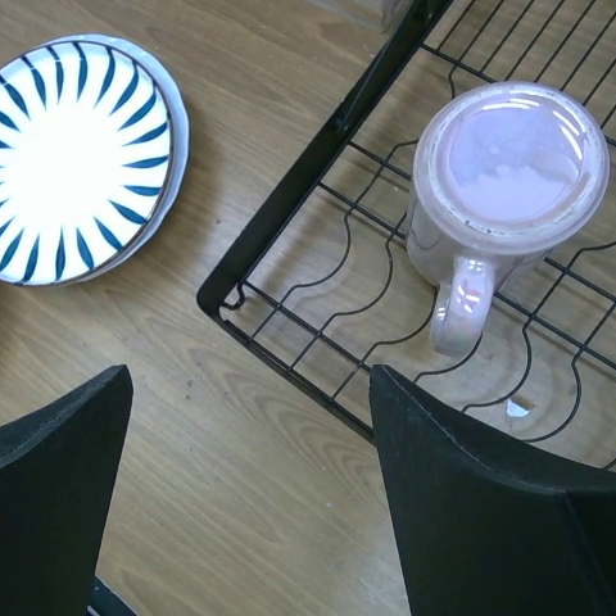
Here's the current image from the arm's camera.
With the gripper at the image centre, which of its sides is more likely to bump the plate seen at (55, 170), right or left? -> Left.
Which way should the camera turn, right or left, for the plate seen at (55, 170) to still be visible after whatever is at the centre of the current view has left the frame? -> Left.
